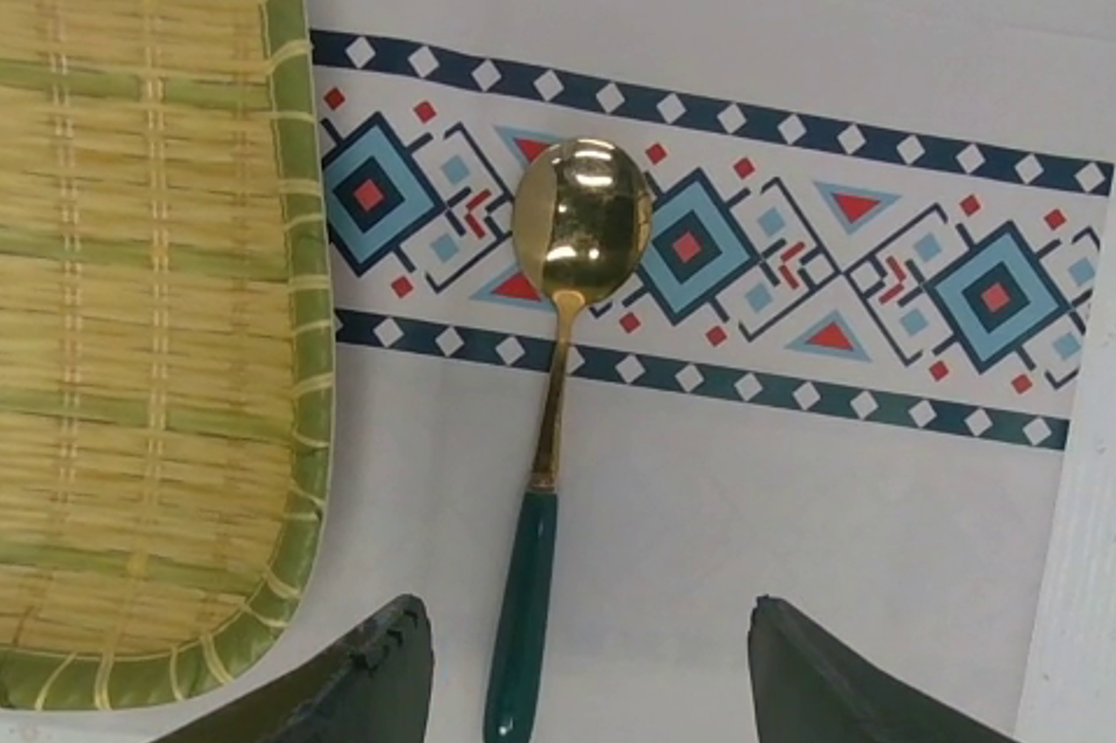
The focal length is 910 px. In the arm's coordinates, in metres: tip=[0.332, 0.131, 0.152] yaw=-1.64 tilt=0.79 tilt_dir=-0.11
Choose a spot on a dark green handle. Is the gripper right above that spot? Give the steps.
Dark green handle: pixel (532, 562)
Where the gripper would land: (577, 524)
Offset right in the image ≈ -0.014 m
Offset up in the image ≈ -0.011 m
Image right, in the arm's axes = (cos(yaw), sin(yaw)) = (cos(-1.64), sin(-1.64)) = (-0.069, -0.998)
Image up, in the arm's axes = (-sin(yaw), cos(yaw)) = (0.998, -0.069)
Move = offset right × image right + offset up × image up = -0.014 × (-0.069, -0.998) + (-0.011) × (0.998, -0.069) = (-0.010, 0.015) m
New position = tip + move = (0.332, 0.131) + (-0.010, 0.015) = (0.322, 0.146) m
Length of the move = √((-0.010)² + 0.015²) = 0.018 m
Lined up (within 0.02 m)? 0.018 < 0.02, so yes
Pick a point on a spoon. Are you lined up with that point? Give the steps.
Spoon: pixel (583, 201)
Where the gripper would land: (577, 524)
Offset right in the image ≈ 0.001 m
Offset up in the image ≈ 0.092 m
Image right, in the arm's axes = (cos(yaw), sin(yaw)) = (cos(-1.64), sin(-1.64)) = (-0.069, -0.998)
Image up, in the arm's axes = (-sin(yaw), cos(yaw)) = (0.998, -0.069)
Move = offset right × image right + offset up × image up = 0.001 × (-0.069, -0.998) + 0.092 × (0.998, -0.069) = (0.092, -0.007) m
New position = tip + move = (0.332, 0.131) + (0.092, -0.007) = (0.424, 0.124) m
Length of the move = √(0.092² + (-0.007)²) = 0.092 m
Lined up (within 0.02 m)? 0.092 ≥ 0.02, so no
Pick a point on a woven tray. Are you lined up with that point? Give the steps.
Woven tray: pixel (92, 310)
Where the gripper would land: (577, 524)
Offset right in the image ≈ -0.141 m
Offset up in the image ≈ 0.063 m
Image right, in the arm's axes = (cos(yaw), sin(yaw)) = (cos(-1.64), sin(-1.64)) = (-0.069, -0.998)
Image up, in the arm's axes = (-sin(yaw), cos(yaw)) = (0.998, -0.069)
Move = offset right × image right + offset up × image up = -0.141 × (-0.069, -0.998) + 0.063 × (0.998, -0.069) = (0.073, 0.136) m
New position = tip + move = (0.332, 0.131) + (0.073, 0.136) = (0.405, 0.267) m
Length of the move = √(0.073² + 0.136²) = 0.154 m
Lined up (within 0.02 m)? 0.154 ≥ 0.02, so no
